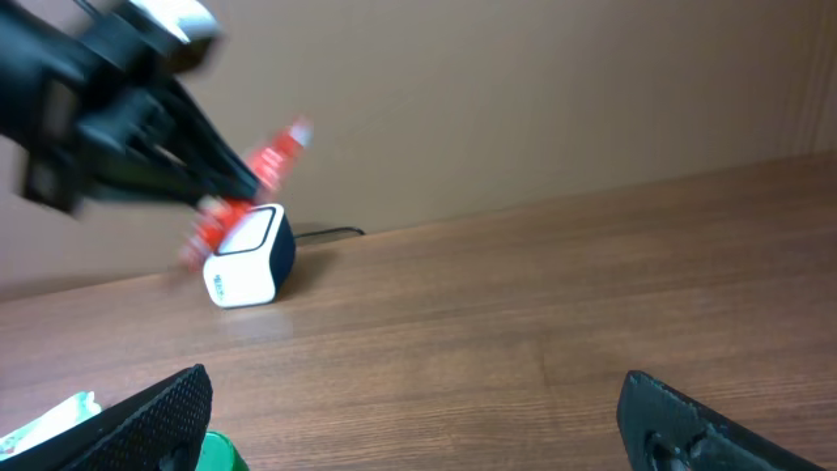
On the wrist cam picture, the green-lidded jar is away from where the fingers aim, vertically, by 13.2 cm down.
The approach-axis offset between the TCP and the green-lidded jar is 8.7 cm.
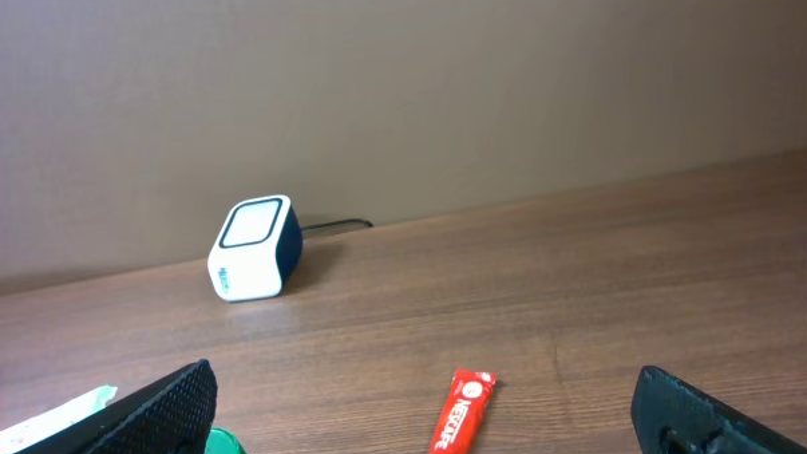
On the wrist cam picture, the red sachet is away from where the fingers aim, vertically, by 17.2 cm down.
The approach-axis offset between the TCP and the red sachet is 17.0 cm.
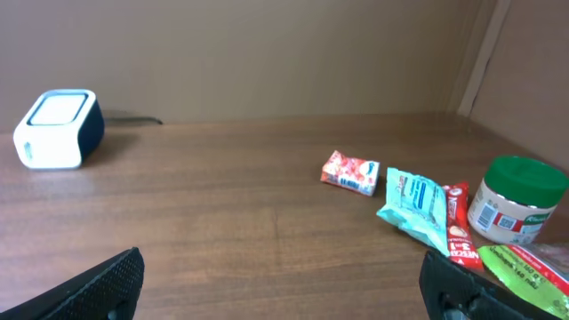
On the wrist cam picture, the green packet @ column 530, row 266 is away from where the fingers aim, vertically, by 14.4 cm down.
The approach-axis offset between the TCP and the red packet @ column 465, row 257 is 15.8 cm.
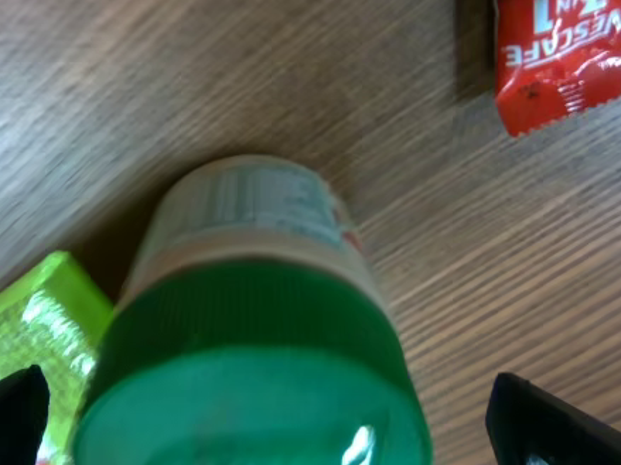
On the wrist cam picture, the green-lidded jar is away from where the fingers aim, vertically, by 1.9 cm up.
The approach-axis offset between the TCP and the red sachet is 5.2 cm.
